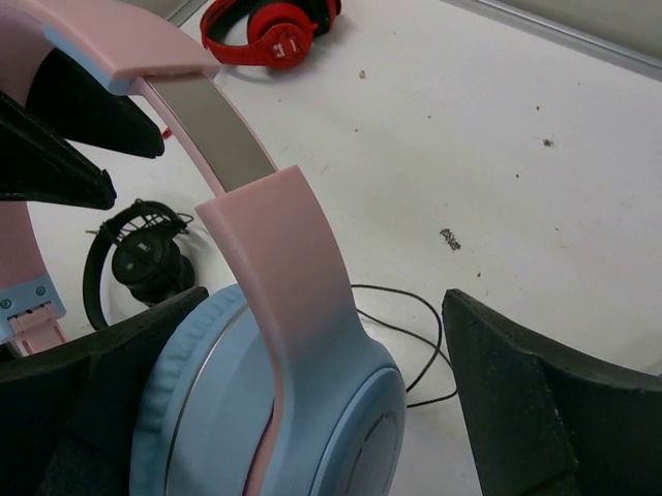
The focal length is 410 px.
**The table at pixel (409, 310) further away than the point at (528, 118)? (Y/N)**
N

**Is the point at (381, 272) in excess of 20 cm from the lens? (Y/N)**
Y

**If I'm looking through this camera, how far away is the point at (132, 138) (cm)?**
about 15.3 cm

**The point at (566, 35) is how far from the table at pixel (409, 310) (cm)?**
about 42.9 cm

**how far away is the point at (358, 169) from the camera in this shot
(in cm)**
about 49.7 cm

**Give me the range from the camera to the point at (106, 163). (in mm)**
about 562 mm

